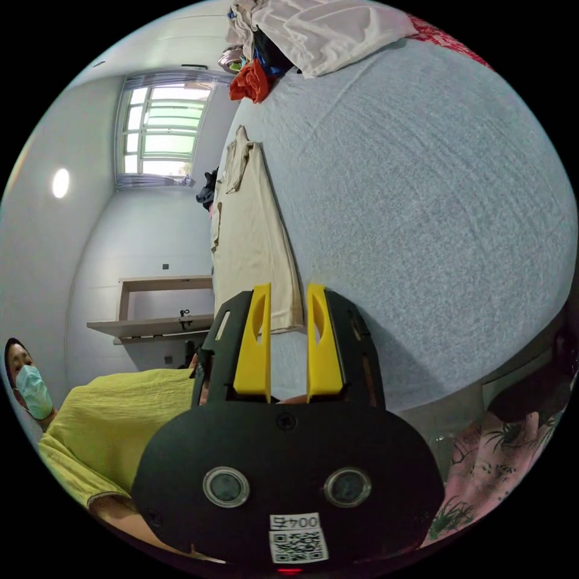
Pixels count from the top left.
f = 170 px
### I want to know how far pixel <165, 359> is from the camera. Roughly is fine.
Estimated at 226 centimeters.

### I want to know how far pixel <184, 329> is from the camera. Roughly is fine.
Estimated at 204 centimeters.

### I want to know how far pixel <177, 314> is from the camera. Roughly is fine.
Estimated at 304 centimeters.

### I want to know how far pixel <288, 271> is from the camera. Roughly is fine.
Estimated at 26 centimeters.

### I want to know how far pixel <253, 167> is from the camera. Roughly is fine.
Estimated at 35 centimeters.

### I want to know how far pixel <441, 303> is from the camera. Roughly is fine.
Estimated at 9 centimeters.

